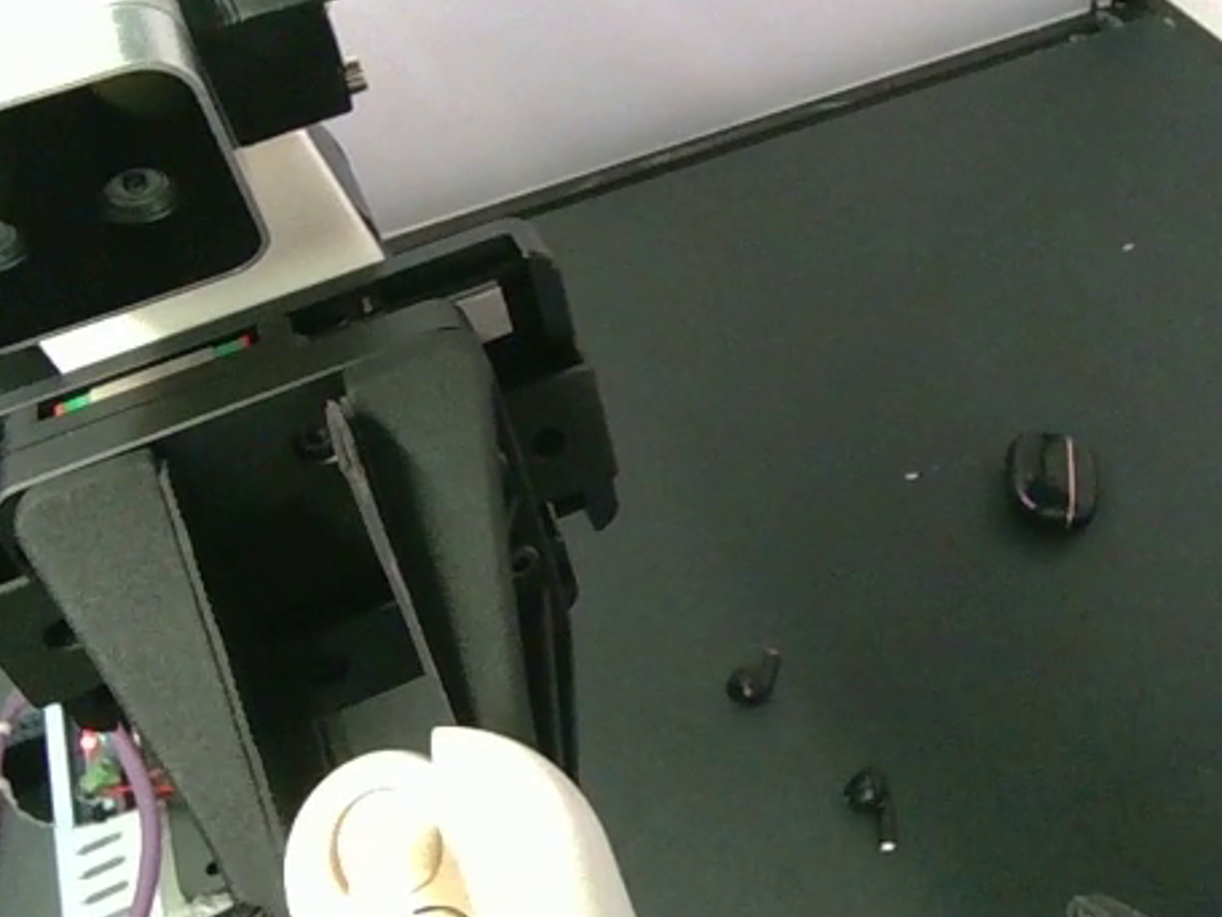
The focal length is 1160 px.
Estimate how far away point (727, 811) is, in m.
0.501
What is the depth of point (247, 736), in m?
0.145
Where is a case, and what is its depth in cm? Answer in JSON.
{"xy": [443, 851], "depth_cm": 13.7}
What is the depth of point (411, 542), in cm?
15.3
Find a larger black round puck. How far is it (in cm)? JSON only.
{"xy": [1049, 478], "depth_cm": 58.6}
